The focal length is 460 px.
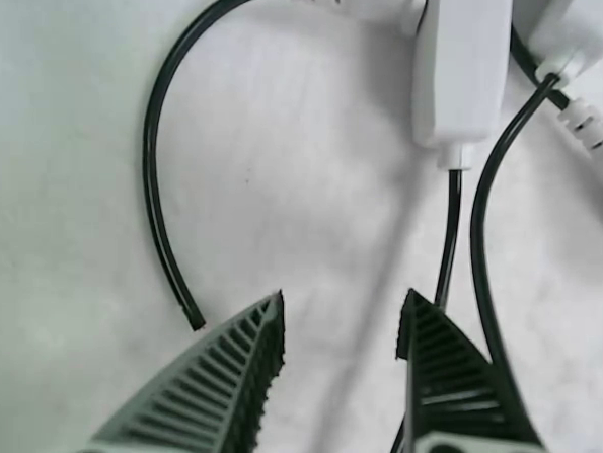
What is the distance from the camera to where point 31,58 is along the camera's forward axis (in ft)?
0.501

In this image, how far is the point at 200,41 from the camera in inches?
5.83

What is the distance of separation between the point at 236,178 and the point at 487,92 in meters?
0.080

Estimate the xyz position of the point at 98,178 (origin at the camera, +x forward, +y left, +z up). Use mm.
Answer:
(156, 69, 16)

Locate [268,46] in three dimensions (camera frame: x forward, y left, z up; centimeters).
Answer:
(14.8, 1.1, 5.8)

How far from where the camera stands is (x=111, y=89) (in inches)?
6.04

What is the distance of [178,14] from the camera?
150mm

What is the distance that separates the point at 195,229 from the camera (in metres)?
0.155

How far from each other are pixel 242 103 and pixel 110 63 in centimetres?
4.6

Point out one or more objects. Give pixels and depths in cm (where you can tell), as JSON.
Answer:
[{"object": "thin cord", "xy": [451, 222]}, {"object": "white block", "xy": [463, 60], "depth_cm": 11.9}, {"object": "black lead", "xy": [152, 182], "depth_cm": 15.3}]

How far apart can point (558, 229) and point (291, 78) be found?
0.099 m

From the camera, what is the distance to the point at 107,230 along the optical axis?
157 millimetres

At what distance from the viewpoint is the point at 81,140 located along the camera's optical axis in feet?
0.510

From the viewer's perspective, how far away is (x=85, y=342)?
0.527 ft

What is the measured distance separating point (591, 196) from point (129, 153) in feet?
0.498
